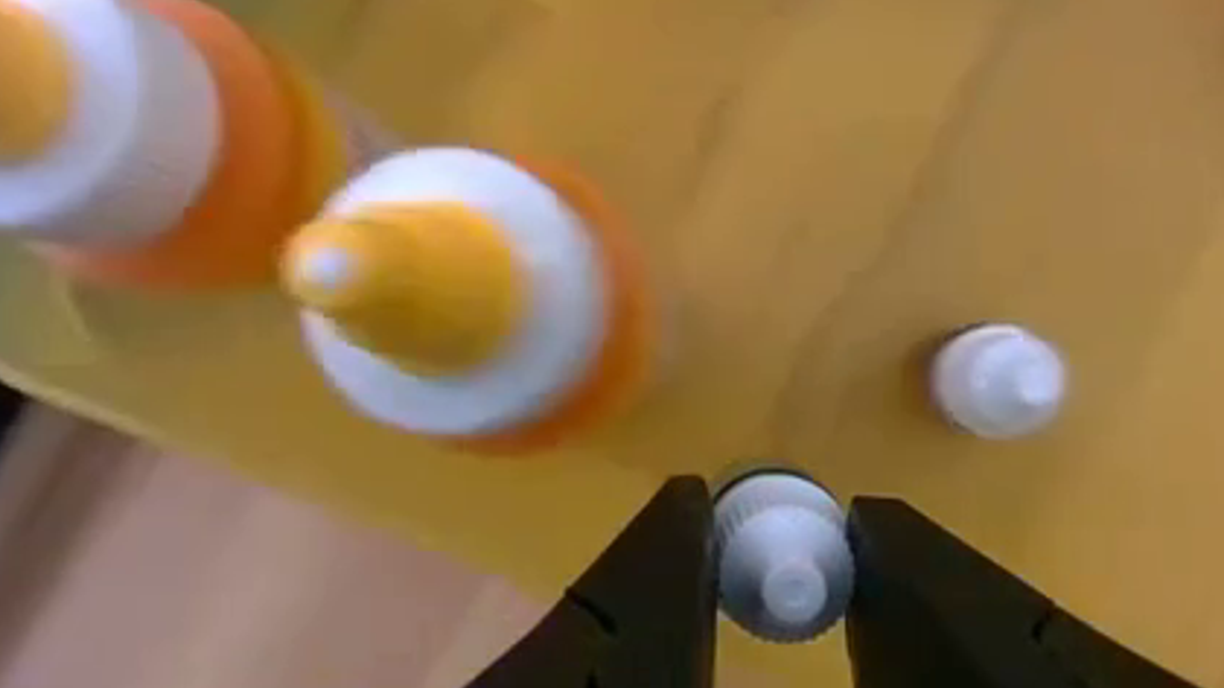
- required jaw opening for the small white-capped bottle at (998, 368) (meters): 0.019
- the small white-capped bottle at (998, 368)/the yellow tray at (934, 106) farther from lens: yellow tray
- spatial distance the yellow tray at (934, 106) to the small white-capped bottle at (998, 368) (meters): 0.066
